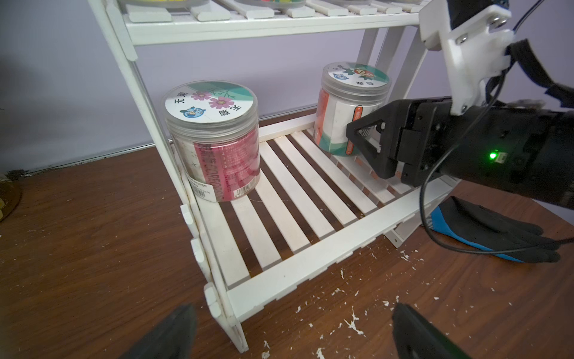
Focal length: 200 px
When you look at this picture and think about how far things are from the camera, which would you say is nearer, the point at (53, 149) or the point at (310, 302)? The point at (310, 302) is the nearer one.
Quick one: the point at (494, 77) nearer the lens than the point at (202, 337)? Yes.
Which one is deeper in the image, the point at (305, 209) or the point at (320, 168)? The point at (320, 168) is further away.
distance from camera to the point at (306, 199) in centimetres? 23 centimeters or so.
